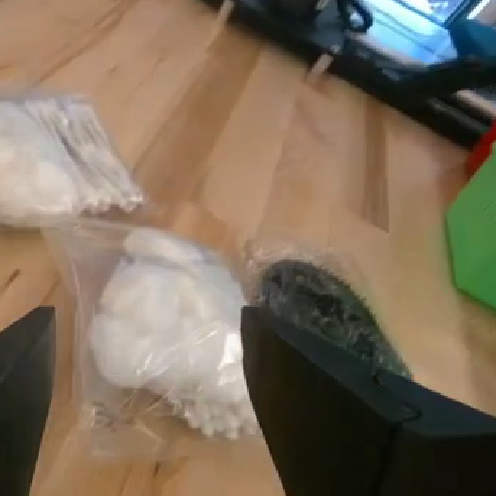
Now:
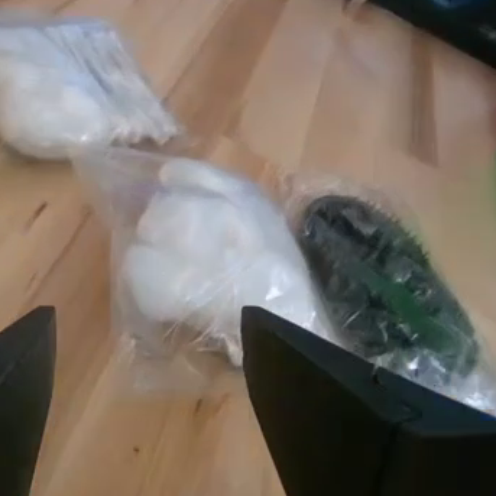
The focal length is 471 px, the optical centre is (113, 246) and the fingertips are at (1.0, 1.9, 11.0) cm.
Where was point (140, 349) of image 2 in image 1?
[100, 416]
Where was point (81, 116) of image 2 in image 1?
[53, 188]
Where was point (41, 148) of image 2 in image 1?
[14, 219]
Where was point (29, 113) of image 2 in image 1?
[5, 186]
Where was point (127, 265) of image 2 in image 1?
[91, 334]
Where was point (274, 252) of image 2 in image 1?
[227, 320]
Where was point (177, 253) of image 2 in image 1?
[137, 322]
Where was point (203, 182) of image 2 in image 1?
[164, 253]
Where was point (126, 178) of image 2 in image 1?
[93, 249]
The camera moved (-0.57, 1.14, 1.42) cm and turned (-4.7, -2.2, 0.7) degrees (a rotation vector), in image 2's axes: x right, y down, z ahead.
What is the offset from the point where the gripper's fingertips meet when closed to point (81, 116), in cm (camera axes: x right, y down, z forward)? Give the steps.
In image 1: (53, 188)
Lens distortion: small
Without the rotation = (53, 188) rotated by (4.7, 2.2, -0.7) degrees = (70, 149)
Parallax in y = 149 − 116 = 33 px
Pixels from centre = 149 − 246 = -97 px
Depth = (focal length × move down − pixels from centre × move ahead) ÷ parallax = (471 × 1.14 − (-97) × 1.42) ÷ 33 = (536.94 − (-137.74)) ÷ 33 = 674.68 ÷ 33 = 20.4 cm
Right of the camera = (x − centre x) × depth ÷ focal length = (81 − 113) × 20.4 ÷ 471 = -1.4 cm
Down from the camera = (y − centre y) × depth ÷ focal length = (116 − 246) × 20.4 ÷ 471 = -5.6 cm
Offset = (right, down, depth) − fingertips = (-1.4, -5.6, 20.4) − (1.0, 1.9, 11.0) = (-2.4, -7.5, 9.4) cm
Between the fingers? no
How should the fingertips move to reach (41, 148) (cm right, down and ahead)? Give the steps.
In image 1: (14, 219)
Lens distortion: small
Without the rotation = (14, 219) rotated by (4.7, 2.2, -0.7) degrees = (31, 181)
Parallax in y = 181 − 148 = 33 px
Pixels from centre = 181 − 246 = -65 px
Depth = (focal length × move down − pixels from centre × move ahead) ÷ parallax = (471 × 1.14 − (-65) × 1.42) ÷ 33 = (536.94 − (-92.3)) ÷ 33 = 629.24 ÷ 33 = 19.1 cm
Right of the camera = (x − centre x) × depth ÷ focal length = (41 − 113) × 19.1 ÷ 471 = -2.9 cm
Down from the camera = (y − centre y) × depth ÷ focal length = (148 − 246) × 19.1 ÷ 471 = -4.0 cm
Offset = (right, down, depth) − fingertips = (-2.9, -4.0, 19.1) − (1.0, 1.9, 11.0) = (-3.9, -5.9, 8.1) cm
Between the fingers? no
